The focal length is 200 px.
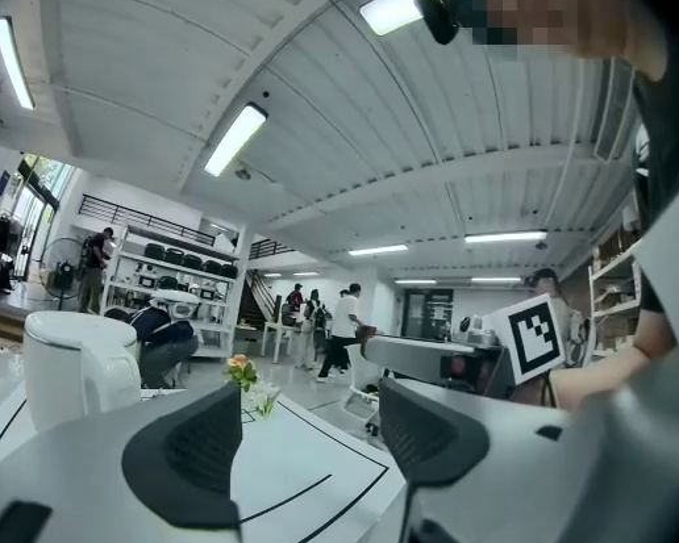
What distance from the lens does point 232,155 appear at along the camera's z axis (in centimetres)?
165.6

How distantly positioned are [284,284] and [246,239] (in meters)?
2.502

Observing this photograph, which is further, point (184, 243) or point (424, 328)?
point (424, 328)

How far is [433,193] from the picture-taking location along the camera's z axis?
8.246 ft

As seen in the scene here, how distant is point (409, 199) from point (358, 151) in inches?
42.22

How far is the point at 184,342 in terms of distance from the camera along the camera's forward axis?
1.193m

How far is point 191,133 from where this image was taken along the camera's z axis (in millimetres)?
1642

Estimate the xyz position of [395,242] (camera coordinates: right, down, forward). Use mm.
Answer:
(1178, -614, 4168)

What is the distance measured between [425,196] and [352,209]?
1.140 m

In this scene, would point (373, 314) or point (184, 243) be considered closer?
point (184, 243)

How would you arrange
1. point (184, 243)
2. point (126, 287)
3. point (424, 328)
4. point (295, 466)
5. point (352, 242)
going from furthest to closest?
point (424, 328) > point (352, 242) > point (184, 243) > point (126, 287) > point (295, 466)

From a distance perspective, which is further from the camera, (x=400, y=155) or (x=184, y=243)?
(x=184, y=243)

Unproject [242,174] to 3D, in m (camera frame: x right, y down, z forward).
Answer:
(-1.031, -1.101, 1.932)

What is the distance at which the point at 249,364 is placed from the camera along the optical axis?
0.502 meters

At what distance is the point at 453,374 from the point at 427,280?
5.478 meters

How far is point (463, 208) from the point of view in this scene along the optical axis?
8.697ft

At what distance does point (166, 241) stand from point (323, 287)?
3921 millimetres

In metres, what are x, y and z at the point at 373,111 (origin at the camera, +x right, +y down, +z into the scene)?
(0.331, -1.421, 1.529)

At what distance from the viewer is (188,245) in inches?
97.34

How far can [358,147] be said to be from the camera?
1978mm

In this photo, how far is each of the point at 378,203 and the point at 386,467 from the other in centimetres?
302.9

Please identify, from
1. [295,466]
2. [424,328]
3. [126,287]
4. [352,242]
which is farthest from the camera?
[424,328]

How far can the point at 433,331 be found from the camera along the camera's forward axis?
499.5 centimetres
